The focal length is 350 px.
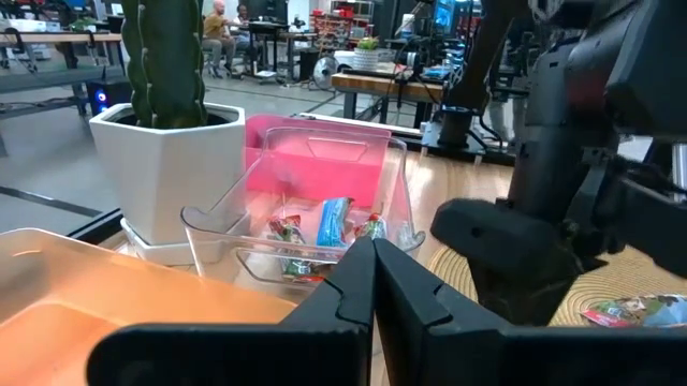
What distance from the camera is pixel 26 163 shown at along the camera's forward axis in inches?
98.59

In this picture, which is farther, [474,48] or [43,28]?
[43,28]

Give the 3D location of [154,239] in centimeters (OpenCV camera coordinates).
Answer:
(-18.6, 4.2, 33.3)

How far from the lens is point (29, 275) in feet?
0.959

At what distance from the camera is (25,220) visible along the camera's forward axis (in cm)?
185.9

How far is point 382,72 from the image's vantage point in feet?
4.935

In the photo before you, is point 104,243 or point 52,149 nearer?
point 104,243

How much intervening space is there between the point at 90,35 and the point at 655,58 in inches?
119.52

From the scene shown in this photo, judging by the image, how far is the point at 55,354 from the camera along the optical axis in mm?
252

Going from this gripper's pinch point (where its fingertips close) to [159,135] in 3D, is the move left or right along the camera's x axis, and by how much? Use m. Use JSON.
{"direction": "left", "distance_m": 0.163}

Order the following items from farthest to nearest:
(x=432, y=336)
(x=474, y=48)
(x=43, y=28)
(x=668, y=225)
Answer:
(x=43, y=28)
(x=474, y=48)
(x=668, y=225)
(x=432, y=336)

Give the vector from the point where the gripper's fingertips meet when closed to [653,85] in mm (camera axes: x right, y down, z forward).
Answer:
(112, -63, 27)

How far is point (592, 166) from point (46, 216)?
2.506 m

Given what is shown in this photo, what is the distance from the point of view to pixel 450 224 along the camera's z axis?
7.76 inches

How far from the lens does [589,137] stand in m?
0.177

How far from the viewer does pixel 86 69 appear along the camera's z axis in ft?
9.668

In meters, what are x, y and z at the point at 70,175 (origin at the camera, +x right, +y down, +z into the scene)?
(-1.925, -0.148, 2.395)

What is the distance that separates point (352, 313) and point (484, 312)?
2.4 cm

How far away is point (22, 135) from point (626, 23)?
4.154m

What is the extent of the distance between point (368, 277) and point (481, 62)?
0.593 meters

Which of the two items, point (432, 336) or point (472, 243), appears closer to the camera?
point (432, 336)

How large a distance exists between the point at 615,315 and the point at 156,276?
396 millimetres

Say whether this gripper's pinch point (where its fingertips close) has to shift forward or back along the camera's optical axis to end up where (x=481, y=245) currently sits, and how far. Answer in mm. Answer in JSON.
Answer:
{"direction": "forward", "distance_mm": 75}

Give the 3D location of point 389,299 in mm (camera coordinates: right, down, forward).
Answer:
(10, 24, 80)

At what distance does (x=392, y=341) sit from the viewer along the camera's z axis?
0.260 feet

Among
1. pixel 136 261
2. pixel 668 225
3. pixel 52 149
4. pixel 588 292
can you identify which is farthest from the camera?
pixel 52 149

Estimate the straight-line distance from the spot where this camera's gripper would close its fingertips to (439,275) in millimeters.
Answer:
279
